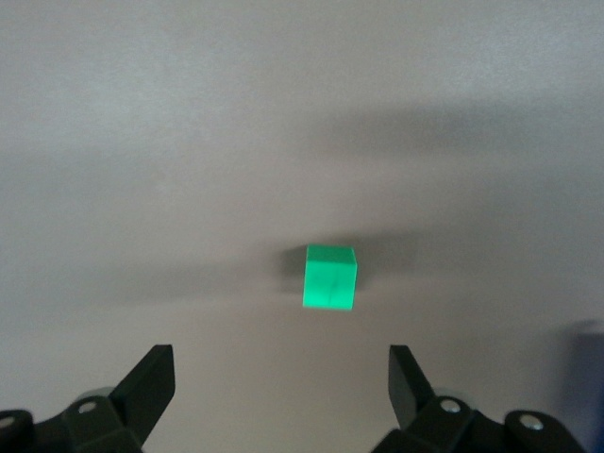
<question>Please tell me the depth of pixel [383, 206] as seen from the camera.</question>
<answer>0.267 m</answer>
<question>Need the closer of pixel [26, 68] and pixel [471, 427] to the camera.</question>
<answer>pixel [471, 427]</answer>
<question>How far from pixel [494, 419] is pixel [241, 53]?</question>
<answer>0.356 m</answer>
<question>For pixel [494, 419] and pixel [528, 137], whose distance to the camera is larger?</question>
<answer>pixel [494, 419]</answer>
